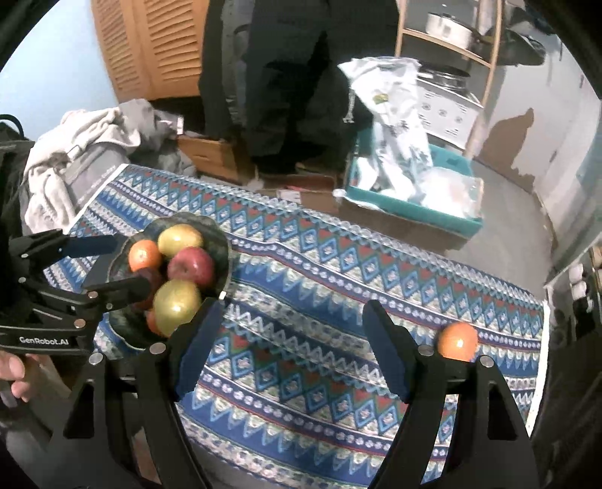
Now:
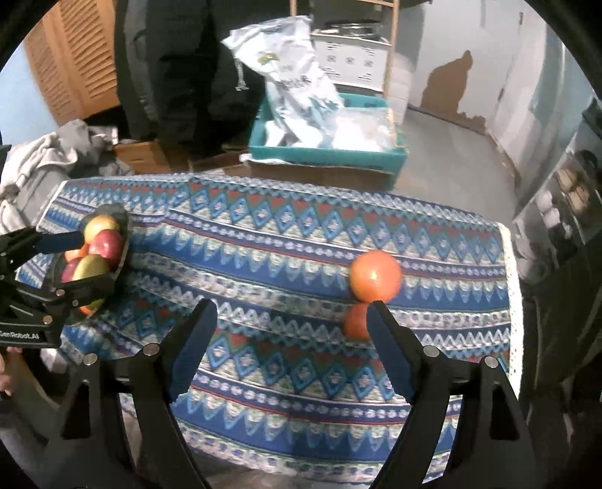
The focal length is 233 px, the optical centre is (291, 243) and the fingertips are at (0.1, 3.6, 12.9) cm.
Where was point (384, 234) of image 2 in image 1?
[464, 304]
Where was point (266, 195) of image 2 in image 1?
[376, 250]
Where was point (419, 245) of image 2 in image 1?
[487, 317]
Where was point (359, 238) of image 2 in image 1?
[446, 305]
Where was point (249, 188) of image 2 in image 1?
[360, 238]
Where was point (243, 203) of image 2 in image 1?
[353, 253]
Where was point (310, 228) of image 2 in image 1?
[411, 290]
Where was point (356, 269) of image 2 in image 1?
[447, 336]
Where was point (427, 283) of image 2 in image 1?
[486, 349]
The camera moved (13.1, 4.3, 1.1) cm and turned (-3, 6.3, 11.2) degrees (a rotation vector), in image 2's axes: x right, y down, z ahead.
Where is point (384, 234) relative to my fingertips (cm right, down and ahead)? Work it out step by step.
Same point in image 1: (464, 304)
Lens distortion: too large to triangulate
Depth ≈ 32.2 cm
Right of the camera ≈ 13.6 cm
Down from the camera ≈ -1.3 cm
Offset = (right, down, depth) - fingertips = (13.6, -1.3, 32.2) - (0.1, 3.6, 12.9) = (13.5, -4.9, 19.3) cm
Is that point where the fingertips would close? no
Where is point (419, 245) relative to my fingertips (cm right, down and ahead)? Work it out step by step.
Same point in image 1: (487, 317)
Lens distortion: too large to triangulate
Depth ≈ 31.1 cm
Right of the camera ≈ 19.3 cm
Down from the camera ≈ 0.4 cm
Offset = (right, down, depth) - fingertips = (19.3, 0.4, 31.1) - (0.1, 3.6, 12.9) = (19.2, -3.2, 18.2) cm
Is that point where the fingertips would close? no
